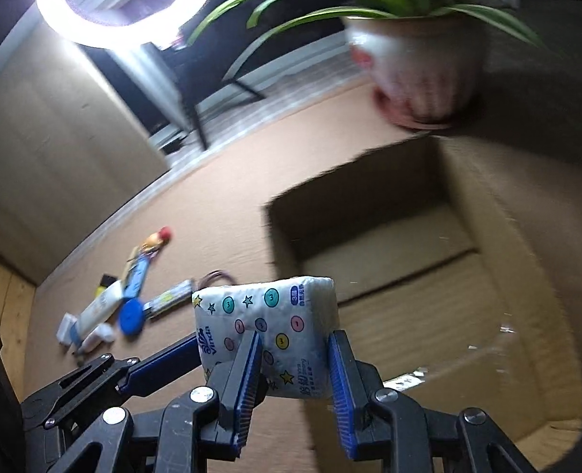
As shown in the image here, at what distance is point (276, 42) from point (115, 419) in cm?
65.1

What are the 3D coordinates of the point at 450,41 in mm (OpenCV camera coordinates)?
(143, -183, 196)

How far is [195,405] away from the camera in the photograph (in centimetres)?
7.0

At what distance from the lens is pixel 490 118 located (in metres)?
0.283

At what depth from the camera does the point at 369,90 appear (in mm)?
395

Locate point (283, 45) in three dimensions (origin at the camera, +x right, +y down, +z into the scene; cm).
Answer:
(-1.5, -40.5, 52.7)

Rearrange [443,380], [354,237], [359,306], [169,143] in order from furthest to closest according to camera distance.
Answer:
[169,143]
[354,237]
[359,306]
[443,380]

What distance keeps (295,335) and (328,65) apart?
533 mm

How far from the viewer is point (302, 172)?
35.5 cm

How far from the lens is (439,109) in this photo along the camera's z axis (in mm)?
278

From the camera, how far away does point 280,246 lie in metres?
0.254

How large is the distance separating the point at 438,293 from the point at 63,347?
1.990ft

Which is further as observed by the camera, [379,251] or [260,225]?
[260,225]

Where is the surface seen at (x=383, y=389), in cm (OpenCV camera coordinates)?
(2.8, 4.6, 7.7)

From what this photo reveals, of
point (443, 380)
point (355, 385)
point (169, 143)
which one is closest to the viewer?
point (355, 385)

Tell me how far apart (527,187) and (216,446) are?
0.324 metres

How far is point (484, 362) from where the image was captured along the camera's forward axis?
170 millimetres

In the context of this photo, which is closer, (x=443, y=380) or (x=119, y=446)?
(x=119, y=446)

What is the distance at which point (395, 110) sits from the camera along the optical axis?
0.336 m

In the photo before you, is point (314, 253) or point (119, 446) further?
point (314, 253)

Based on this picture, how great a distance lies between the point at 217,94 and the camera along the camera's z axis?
56.4cm

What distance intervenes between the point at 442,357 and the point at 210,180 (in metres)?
0.380
